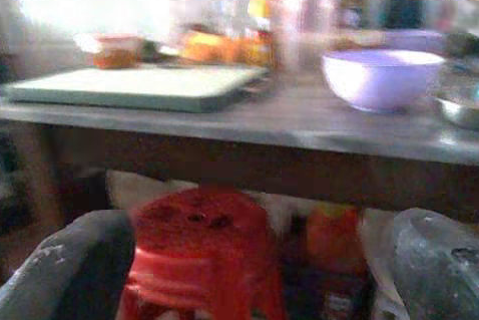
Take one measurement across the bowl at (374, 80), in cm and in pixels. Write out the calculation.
Real size ≈ 12.8 cm
Edges: (327, 80), (434, 80)
Size in the image = 434 - 327 = 107 px
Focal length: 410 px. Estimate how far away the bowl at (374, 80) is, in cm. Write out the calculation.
Distance from the camera = focal length × real size / size in the image = 410 × 12.8 / 107 = 49.0 cm
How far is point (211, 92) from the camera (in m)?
0.533
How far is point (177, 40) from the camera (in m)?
0.830
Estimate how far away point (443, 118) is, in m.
0.487
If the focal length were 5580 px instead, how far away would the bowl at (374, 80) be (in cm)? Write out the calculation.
Distance from the camera = focal length × real size / size in the image = 5580 × 12.8 / 107 = 667.5 cm
